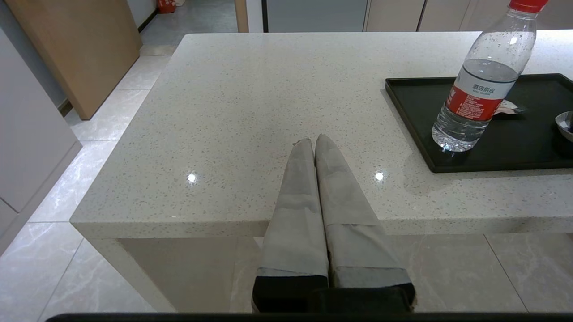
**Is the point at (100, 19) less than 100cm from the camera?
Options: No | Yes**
No

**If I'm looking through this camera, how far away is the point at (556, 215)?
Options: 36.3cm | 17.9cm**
36.3cm

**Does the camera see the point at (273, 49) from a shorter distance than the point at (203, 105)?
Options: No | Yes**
No

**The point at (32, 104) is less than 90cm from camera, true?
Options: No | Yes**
No

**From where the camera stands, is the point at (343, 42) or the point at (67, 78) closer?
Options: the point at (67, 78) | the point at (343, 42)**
the point at (343, 42)

